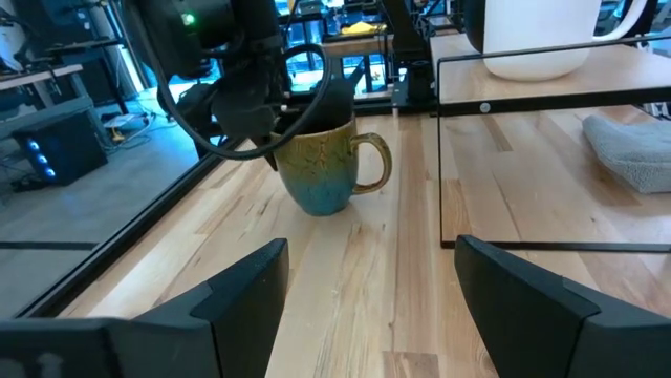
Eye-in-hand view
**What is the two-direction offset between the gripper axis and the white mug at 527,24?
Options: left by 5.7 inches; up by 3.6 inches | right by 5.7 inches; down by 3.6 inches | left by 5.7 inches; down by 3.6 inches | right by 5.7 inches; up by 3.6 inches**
right by 5.7 inches; up by 3.6 inches

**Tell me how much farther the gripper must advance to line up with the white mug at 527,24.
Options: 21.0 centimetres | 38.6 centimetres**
21.0 centimetres

